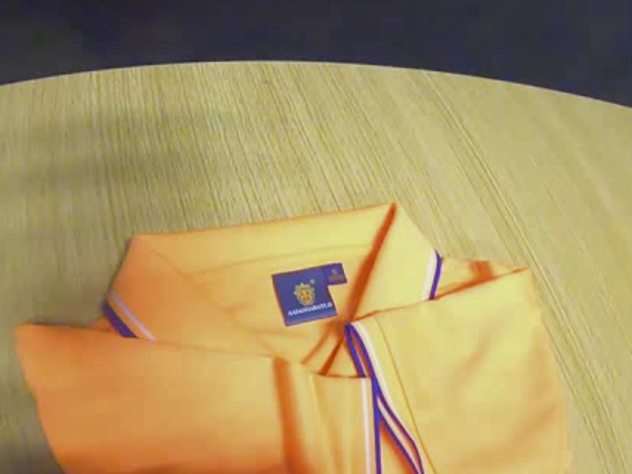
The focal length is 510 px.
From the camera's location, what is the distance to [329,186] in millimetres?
319

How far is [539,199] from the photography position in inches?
14.83

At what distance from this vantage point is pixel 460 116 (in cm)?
40.5

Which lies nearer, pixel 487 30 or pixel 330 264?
pixel 330 264

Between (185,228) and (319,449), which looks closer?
(319,449)

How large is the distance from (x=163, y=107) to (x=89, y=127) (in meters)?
0.053

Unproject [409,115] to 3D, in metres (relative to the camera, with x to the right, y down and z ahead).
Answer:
(0.073, -0.113, 0.385)

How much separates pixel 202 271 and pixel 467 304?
0.151 m

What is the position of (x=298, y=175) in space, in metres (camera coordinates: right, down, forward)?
(-0.012, -0.045, 0.318)

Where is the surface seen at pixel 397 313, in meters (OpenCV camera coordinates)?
(0.043, 0.046, 0.256)

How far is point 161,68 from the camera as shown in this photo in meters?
0.337

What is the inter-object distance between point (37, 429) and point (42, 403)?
1.4 cm

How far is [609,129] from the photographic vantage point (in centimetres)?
48.6

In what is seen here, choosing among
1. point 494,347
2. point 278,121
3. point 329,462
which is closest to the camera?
point 329,462

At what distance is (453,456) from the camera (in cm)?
22.1

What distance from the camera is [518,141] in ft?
1.346

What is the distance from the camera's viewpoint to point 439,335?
257 millimetres

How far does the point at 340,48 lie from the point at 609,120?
34.9 centimetres

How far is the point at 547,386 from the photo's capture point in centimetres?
25.5

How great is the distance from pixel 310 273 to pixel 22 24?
26.1 centimetres

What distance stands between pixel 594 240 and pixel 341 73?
0.853ft

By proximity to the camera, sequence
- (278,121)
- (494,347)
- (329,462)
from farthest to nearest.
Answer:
1. (278,121)
2. (494,347)
3. (329,462)
